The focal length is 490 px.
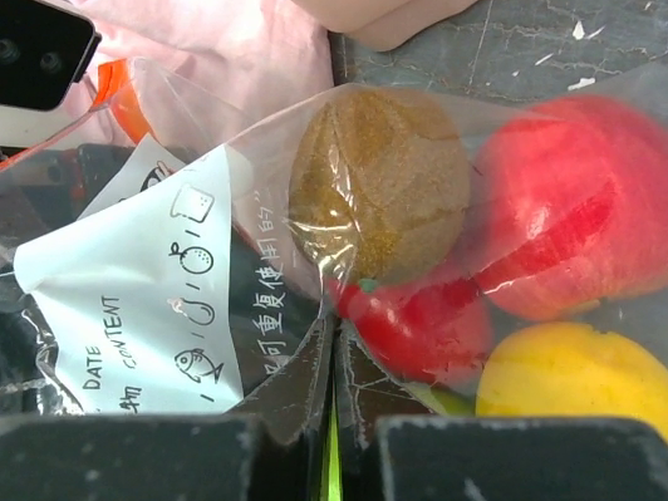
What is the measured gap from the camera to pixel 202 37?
0.871ft

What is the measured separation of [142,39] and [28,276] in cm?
21.0

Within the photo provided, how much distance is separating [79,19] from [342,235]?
0.14m

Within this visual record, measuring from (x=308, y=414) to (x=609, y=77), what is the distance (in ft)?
0.68

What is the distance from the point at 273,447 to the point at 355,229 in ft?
0.34

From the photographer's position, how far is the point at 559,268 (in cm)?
14.5

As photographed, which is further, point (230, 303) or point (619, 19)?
point (619, 19)

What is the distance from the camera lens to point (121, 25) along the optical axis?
0.28 meters

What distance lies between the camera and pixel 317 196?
0.14 metres

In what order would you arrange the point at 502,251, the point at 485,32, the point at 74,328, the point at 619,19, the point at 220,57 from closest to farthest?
the point at 74,328
the point at 502,251
the point at 619,19
the point at 485,32
the point at 220,57

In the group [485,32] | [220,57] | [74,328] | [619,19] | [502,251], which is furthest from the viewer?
[220,57]

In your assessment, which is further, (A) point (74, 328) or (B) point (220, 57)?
(B) point (220, 57)

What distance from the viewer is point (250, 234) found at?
137 millimetres

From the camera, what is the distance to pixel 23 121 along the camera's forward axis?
20.0 cm

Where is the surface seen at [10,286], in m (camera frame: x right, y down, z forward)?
(-0.091, 0.010, 0.138)

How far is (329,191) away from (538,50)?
0.481 ft

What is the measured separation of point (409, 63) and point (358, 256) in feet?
0.51

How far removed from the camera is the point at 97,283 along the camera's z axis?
0.13 metres

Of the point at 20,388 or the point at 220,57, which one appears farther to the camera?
the point at 220,57

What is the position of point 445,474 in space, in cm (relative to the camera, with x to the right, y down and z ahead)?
(0.7, 1.5, 3.1)

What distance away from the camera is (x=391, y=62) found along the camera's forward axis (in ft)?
0.86

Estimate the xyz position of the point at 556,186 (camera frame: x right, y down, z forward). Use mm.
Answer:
(68, -19, 148)

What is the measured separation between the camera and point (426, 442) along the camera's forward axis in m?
0.03
